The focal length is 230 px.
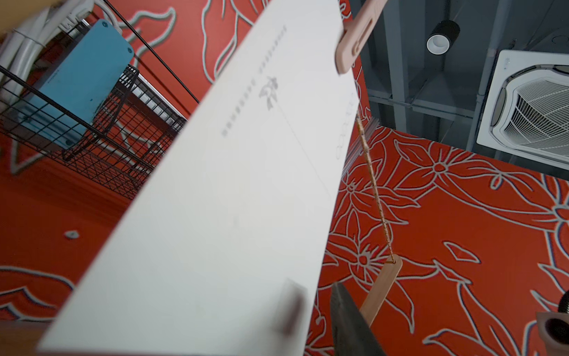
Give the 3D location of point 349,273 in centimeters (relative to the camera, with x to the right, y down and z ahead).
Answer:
(20.8, 27.9, 75.8)

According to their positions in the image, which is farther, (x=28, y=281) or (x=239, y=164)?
(x=28, y=281)

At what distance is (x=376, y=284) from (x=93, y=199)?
541 mm

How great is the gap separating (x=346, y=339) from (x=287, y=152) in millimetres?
58

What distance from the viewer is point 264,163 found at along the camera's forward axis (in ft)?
0.25

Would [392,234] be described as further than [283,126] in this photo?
Yes

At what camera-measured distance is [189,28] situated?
393 mm

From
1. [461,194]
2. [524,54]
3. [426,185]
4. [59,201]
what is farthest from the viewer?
[524,54]

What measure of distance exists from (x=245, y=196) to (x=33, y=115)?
277 mm

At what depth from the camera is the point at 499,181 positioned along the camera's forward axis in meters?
0.68

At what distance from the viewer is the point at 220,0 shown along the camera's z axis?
16.32 inches

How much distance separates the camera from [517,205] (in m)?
0.64

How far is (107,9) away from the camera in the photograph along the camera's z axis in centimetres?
29.1

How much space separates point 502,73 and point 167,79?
2.20m

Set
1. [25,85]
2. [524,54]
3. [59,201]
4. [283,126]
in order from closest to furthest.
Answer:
[283,126], [25,85], [59,201], [524,54]

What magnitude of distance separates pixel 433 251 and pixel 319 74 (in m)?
0.74

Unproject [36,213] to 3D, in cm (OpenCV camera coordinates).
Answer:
(-38.7, 5.1, 37.2)

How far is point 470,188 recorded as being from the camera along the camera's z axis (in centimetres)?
70.7

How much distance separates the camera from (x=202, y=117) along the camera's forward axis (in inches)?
2.15

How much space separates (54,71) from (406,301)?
2.723 feet

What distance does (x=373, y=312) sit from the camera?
1.466ft

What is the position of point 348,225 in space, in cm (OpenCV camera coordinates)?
(22.5, 15.3, 82.9)
